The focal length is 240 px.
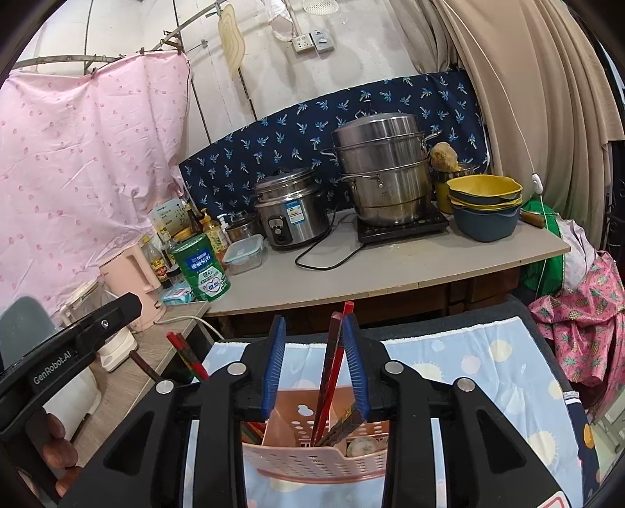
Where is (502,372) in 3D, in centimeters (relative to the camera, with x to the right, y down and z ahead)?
(28.9, 16.8, 25.9)

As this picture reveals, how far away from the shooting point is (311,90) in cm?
90.2

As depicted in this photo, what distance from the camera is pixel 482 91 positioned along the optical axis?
0.564 m

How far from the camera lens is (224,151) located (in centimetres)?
99.0

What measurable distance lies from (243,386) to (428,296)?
66.7 centimetres

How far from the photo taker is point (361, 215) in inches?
29.25

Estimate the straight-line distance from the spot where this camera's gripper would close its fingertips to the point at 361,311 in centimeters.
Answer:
55.5

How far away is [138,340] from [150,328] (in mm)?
59

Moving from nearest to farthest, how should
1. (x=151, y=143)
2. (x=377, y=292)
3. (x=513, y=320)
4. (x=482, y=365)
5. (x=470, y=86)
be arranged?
(x=482, y=365), (x=513, y=320), (x=377, y=292), (x=470, y=86), (x=151, y=143)

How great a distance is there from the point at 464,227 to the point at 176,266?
1.003m

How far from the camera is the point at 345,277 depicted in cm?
60.1

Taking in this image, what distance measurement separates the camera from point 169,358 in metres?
0.464

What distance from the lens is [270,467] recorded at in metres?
0.203

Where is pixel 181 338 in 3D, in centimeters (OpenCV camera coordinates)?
(-13.3, 7.5, 20.9)

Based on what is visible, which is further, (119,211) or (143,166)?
(143,166)

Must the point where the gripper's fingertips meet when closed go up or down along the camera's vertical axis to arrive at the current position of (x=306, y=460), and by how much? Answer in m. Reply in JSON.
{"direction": "down", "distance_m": 0.144}

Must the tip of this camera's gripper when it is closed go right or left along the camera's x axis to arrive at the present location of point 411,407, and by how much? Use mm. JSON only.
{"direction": "right", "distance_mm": 27}

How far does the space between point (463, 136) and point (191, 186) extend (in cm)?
128.6

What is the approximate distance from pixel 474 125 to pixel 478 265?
628mm

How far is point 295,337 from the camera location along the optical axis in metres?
0.488

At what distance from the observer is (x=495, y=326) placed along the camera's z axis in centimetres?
33.9

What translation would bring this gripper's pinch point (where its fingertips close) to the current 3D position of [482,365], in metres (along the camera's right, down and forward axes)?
(0.263, 0.125, 0.159)

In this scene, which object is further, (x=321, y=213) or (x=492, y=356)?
(x=321, y=213)

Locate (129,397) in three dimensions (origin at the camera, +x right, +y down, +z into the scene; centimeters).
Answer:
(-39.4, 28.8, 34.2)

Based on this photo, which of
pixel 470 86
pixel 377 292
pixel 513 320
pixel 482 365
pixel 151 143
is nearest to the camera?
pixel 482 365

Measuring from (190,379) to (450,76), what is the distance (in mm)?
1495

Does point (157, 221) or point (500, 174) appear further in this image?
point (157, 221)
